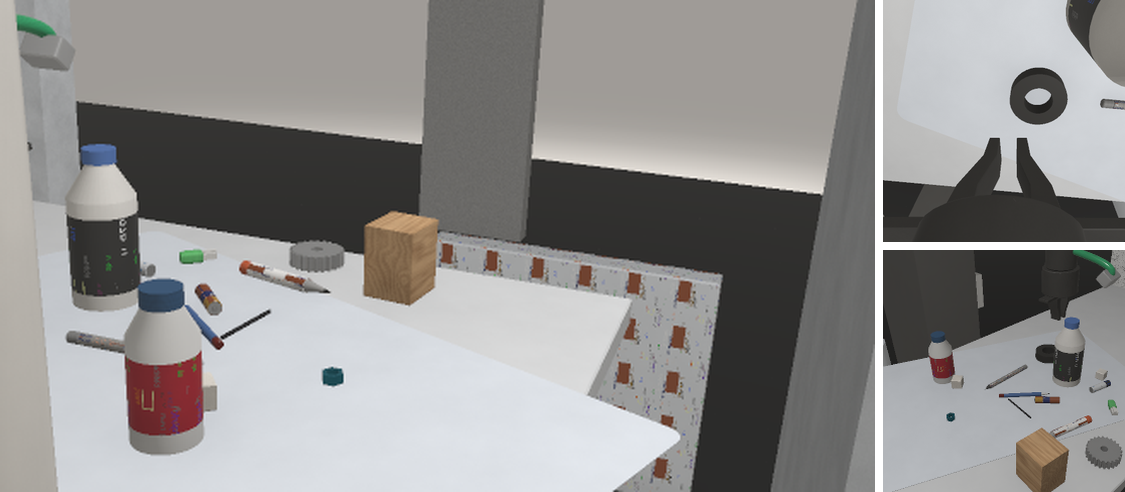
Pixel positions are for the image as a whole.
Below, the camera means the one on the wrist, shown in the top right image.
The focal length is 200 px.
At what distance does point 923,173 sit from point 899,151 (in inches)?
2.15

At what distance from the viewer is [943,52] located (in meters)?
0.22

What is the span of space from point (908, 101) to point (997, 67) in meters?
0.12

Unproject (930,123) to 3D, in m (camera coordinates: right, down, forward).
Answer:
(-0.096, 0.003, 0.276)

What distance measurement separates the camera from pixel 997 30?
0.20 m

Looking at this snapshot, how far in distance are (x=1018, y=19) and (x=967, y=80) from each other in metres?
0.09

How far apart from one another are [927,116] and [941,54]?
0.292 feet

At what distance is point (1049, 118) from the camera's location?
9.06 inches

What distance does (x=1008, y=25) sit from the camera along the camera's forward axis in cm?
19.4

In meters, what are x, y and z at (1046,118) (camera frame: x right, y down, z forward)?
(0.050, -0.003, 0.231)

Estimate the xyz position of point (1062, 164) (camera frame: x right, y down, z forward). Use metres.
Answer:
(0.091, 0.066, 0.300)

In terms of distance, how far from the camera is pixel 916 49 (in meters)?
0.22

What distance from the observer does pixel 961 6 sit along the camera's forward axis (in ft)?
0.62

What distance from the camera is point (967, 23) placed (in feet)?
0.65

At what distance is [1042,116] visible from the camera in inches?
9.04

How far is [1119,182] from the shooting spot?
12.33 inches
